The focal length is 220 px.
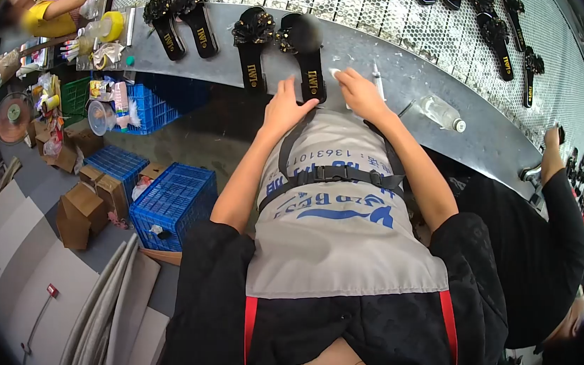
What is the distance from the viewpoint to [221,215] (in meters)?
0.381

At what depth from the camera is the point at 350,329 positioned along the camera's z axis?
0.140 metres

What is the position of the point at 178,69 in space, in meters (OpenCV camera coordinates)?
(-0.357, -0.350, 0.541)

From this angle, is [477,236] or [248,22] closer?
[477,236]

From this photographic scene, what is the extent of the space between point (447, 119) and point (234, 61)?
22.61 inches

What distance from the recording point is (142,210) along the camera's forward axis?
1169 mm

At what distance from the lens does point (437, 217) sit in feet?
1.112

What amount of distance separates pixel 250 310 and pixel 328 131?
0.353 meters

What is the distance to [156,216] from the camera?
1.178 meters

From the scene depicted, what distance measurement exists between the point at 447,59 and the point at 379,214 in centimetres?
56.3

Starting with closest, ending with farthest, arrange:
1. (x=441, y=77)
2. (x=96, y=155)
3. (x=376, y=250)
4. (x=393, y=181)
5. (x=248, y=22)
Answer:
(x=376, y=250), (x=393, y=181), (x=248, y=22), (x=441, y=77), (x=96, y=155)

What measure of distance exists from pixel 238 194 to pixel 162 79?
1.975 m

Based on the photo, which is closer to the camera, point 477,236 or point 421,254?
point 421,254

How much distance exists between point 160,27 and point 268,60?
1.212 ft

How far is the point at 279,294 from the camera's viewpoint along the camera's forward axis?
0.573ft

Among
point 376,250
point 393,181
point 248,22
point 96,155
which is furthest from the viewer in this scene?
point 96,155

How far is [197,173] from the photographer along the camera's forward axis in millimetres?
1655

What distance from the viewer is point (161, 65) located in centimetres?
53.4

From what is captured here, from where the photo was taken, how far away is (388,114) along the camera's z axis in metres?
0.397

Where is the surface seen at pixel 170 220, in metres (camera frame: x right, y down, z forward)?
(-0.750, 0.248, 1.181)

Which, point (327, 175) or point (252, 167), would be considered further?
point (252, 167)

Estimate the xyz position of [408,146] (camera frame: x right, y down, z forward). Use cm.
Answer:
(23.1, -6.8, 37.9)

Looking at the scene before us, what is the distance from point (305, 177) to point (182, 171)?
63.99 inches
